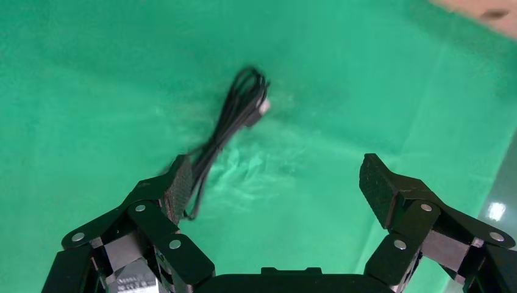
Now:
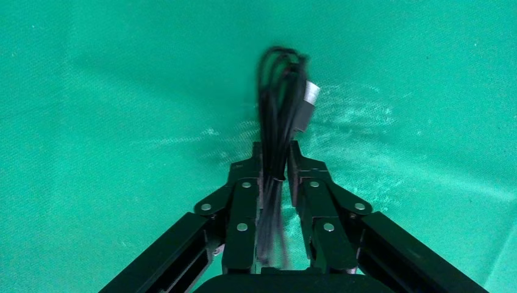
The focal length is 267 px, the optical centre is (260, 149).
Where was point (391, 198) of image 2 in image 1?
[297, 162]
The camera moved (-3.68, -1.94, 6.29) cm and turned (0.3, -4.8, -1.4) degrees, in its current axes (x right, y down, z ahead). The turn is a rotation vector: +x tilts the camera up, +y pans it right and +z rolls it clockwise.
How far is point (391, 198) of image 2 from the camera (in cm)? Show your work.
In image 1: (297, 162)
Lens distortion: small
Corrected for the turn = (297, 162) rotated by (-0.3, 4.8, 1.4) degrees = (320, 165)
Shift in x = 320 - 391 = -71 px
Pixels from centre = 320 - 260 = 60 px
Depth = (focal length * move right - pixels from centre * move ahead) / shift = (267 * (-3.68) - 60 * 6.29) / (-71) = (-982.56 - 377.4) / (-71) = -1359.96 / (-71) = 19.2 cm
